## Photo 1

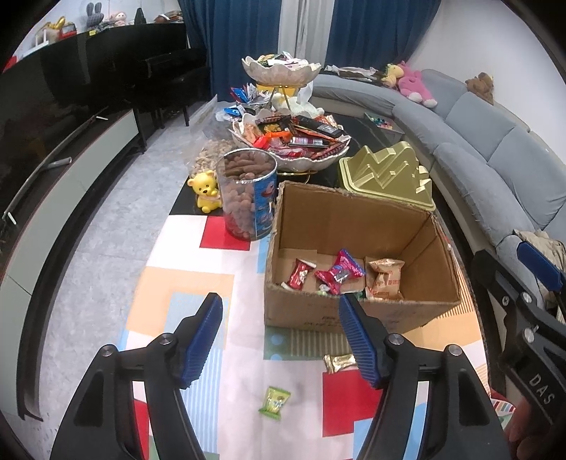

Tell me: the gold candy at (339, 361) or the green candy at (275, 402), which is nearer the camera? green candy
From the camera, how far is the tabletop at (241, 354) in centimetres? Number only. 28.1
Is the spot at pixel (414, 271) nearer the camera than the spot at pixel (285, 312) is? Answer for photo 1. No
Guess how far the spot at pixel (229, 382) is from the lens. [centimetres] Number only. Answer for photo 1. 25.3
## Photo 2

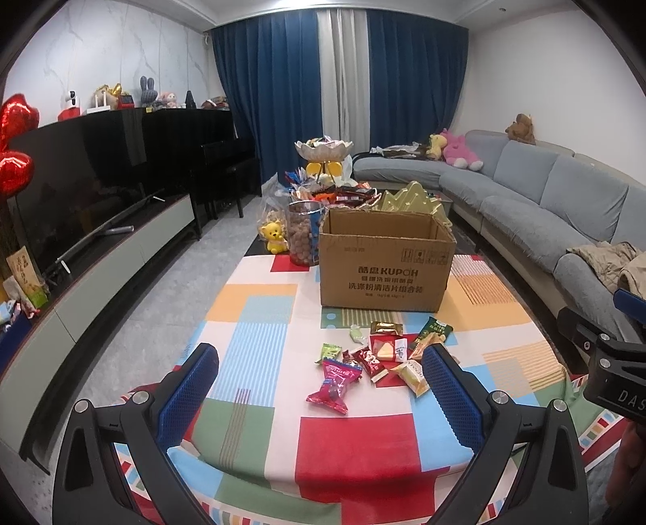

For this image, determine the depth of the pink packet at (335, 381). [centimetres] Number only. 30.6
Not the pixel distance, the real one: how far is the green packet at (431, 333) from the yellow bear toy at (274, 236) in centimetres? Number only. 46.3
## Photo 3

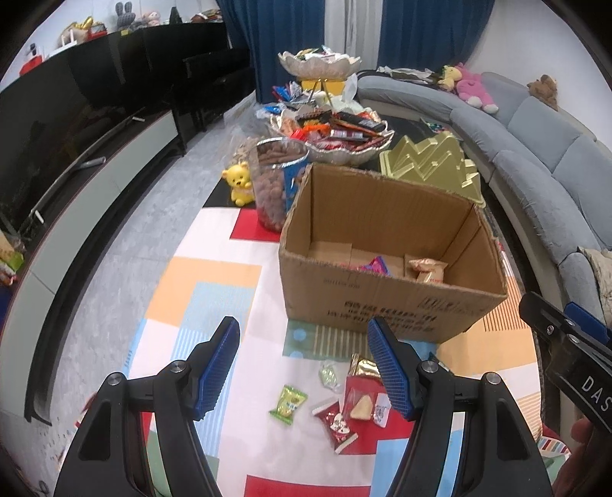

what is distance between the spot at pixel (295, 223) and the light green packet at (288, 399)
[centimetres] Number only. 20.5
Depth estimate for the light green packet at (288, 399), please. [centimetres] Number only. 24.4
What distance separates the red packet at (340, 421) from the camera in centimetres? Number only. 22.0
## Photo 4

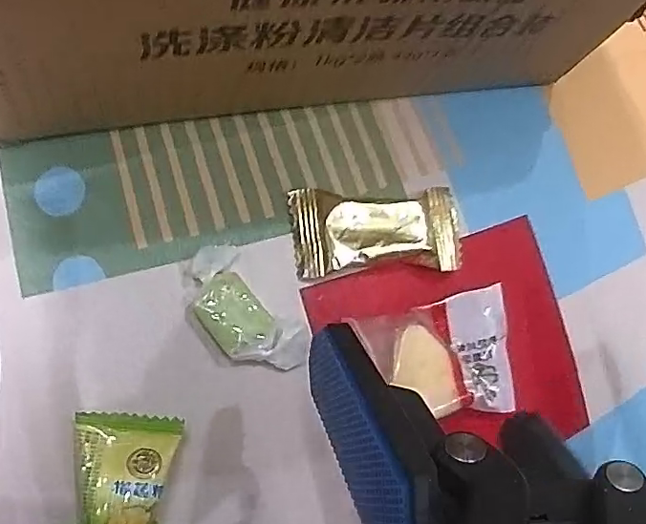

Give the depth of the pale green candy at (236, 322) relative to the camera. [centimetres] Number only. 17.6
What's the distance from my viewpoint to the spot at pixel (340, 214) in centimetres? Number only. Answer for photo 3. 32.9
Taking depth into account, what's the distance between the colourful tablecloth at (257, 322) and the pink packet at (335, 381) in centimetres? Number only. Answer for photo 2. 20.7
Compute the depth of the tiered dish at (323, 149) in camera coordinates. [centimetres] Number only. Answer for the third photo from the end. 69.1
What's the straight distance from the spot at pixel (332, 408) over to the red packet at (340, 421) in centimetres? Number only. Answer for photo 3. 1.9
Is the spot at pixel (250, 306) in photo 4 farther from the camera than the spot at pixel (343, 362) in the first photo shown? No
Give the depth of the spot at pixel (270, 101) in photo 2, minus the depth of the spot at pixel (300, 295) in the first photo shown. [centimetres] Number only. 205.6
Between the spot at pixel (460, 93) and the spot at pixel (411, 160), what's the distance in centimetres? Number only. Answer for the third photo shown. 218.2
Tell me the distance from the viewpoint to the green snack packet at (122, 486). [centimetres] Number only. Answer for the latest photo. 15.0
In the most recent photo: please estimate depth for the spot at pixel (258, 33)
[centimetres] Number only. 14.4
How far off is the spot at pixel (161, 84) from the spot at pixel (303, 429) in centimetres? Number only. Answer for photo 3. 187.6
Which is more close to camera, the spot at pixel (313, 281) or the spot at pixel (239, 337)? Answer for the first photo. spot at pixel (239, 337)
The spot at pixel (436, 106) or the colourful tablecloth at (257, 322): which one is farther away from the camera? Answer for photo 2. spot at pixel (436, 106)
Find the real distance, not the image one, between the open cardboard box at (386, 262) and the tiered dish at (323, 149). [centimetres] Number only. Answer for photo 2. 47.4
